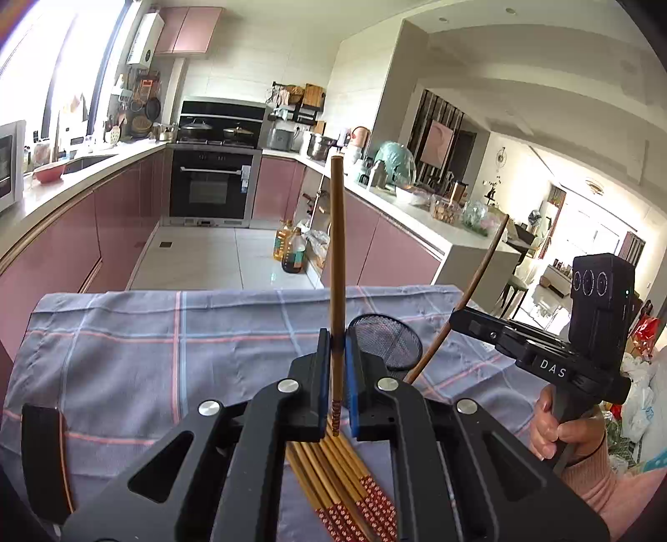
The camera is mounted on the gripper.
Q1. How much further from the camera does pixel (x=457, y=154) appear to be than pixel (x=270, y=256)? Report lengths in metres.
A1. 1.61m

Q2. Find the distance between pixel (x=545, y=360) and the camera. Report lengths in metres.
A2. 0.12m

Q3. Which is closer: pixel (x=216, y=187), pixel (x=442, y=295)?
A3. pixel (x=442, y=295)

Q4. closer to camera: pixel (x=515, y=149) or pixel (x=389, y=76)?
A4. pixel (x=389, y=76)

